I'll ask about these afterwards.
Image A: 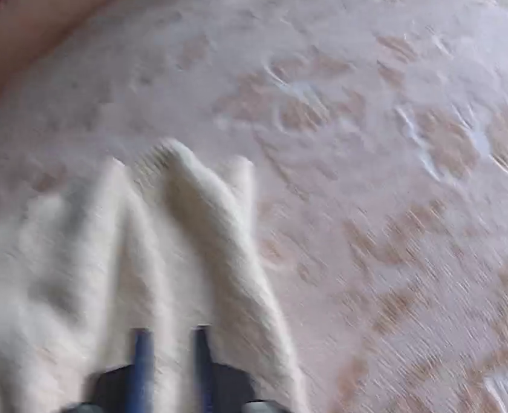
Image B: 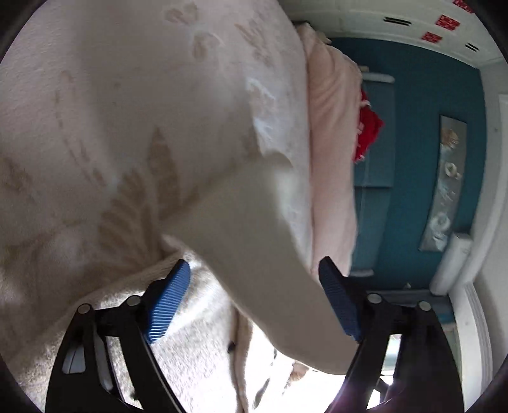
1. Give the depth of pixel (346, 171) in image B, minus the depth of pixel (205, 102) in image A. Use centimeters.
33.1
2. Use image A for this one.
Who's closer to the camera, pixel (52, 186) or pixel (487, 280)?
pixel (487, 280)
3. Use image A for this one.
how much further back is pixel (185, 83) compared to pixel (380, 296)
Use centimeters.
21.2
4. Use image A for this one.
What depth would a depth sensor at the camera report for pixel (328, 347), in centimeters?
20.9
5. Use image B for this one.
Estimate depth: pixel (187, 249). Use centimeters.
12.4
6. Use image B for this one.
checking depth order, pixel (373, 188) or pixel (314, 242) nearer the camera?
pixel (314, 242)
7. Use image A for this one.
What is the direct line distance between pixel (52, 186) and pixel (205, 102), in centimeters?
21.1
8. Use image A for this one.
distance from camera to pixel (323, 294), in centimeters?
23.1
